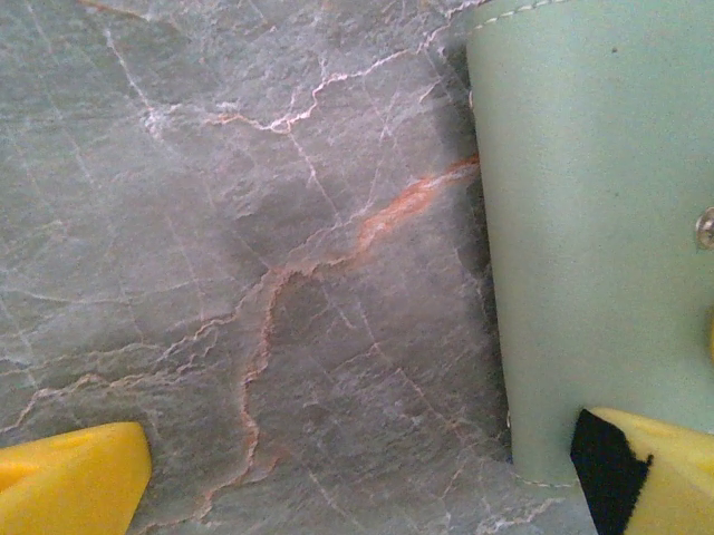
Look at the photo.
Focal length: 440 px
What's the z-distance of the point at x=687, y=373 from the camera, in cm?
9.4cm
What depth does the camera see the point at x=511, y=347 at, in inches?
3.8in
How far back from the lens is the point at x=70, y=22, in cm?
8.6cm
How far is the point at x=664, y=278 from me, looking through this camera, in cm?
8.9cm
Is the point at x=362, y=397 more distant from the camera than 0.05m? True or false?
true
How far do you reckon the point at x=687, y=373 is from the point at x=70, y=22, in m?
0.147m
